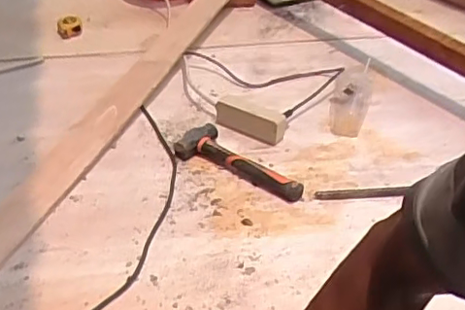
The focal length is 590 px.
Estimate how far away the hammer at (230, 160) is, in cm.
116.7
